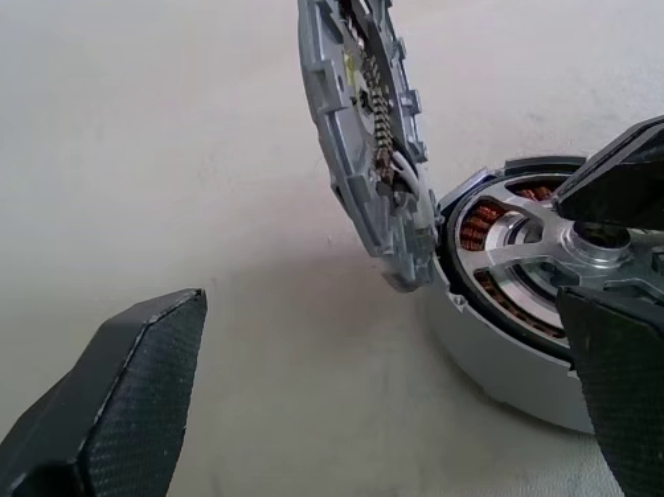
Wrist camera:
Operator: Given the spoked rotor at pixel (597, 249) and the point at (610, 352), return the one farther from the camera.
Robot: spoked rotor at pixel (597, 249)
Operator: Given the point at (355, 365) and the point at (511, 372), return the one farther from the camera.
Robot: point at (355, 365)
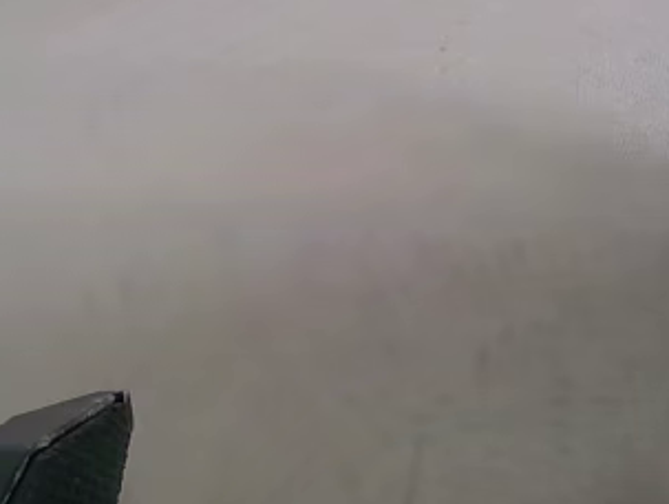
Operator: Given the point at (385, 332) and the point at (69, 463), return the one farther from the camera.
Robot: point at (385, 332)
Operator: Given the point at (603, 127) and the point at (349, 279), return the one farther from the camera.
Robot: point at (603, 127)
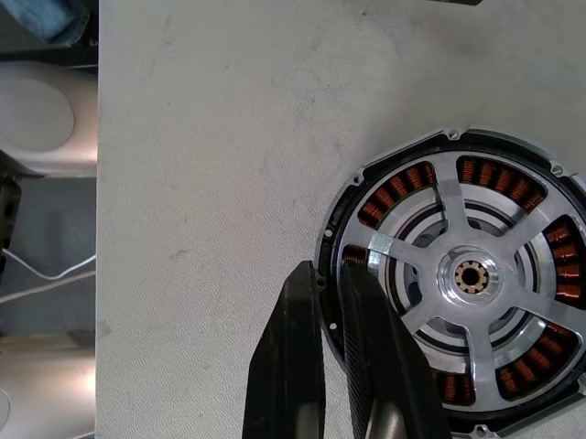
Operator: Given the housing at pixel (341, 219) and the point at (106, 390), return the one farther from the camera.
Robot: point at (106, 390)
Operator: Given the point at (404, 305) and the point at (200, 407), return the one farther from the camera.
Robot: point at (200, 407)
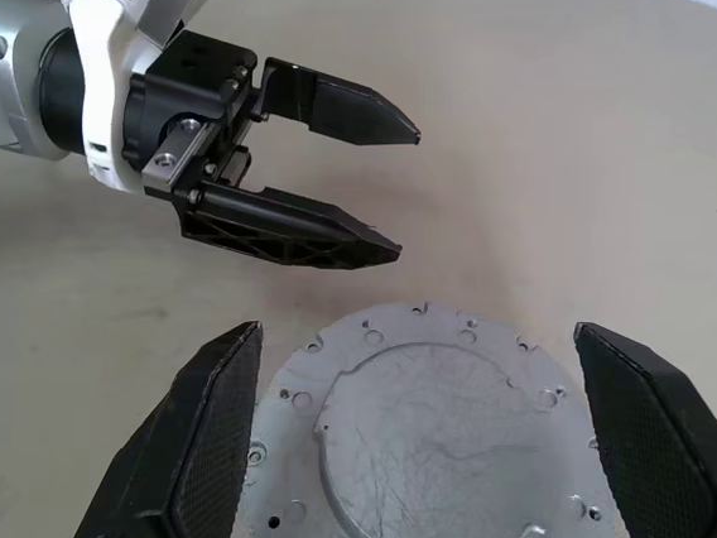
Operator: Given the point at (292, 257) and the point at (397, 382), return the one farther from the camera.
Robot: point at (292, 257)
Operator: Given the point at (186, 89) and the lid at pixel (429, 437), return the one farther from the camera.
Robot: point at (186, 89)
